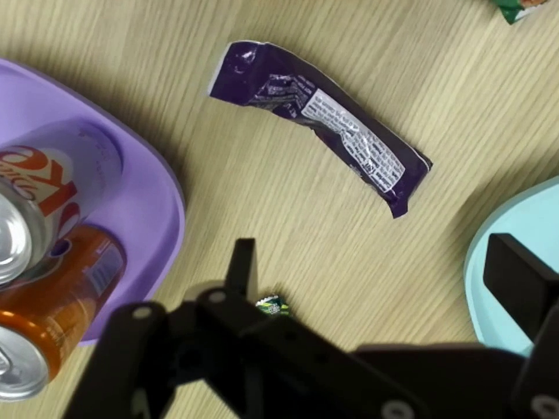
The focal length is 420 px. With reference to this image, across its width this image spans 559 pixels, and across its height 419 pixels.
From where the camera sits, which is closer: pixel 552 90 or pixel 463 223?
pixel 552 90

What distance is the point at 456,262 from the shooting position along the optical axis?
11.91 inches

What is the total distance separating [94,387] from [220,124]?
20.9 cm

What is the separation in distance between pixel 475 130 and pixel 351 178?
0.271 feet

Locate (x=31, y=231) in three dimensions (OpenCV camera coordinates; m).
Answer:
(-0.110, 0.010, 0.192)

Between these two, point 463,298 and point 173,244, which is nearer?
point 173,244

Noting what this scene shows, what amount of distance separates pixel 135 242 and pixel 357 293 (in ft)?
0.549

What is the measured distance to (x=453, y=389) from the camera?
0.081 metres

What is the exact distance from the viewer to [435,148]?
0.882ft

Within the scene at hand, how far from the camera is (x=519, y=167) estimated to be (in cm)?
27.1

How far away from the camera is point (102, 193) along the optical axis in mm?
258

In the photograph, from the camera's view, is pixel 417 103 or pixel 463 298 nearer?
pixel 417 103

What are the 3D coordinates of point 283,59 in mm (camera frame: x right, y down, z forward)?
(2, -82, 230)

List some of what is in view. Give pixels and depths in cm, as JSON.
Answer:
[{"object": "orange can", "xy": [49, 303], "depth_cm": 23.6}, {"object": "purple-wrapped bar", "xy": [323, 117], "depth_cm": 23.4}]

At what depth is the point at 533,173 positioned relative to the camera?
27.2 cm

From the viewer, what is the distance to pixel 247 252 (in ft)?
0.475

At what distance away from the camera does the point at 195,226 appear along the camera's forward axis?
12.02 inches

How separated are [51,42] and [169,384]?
235 mm
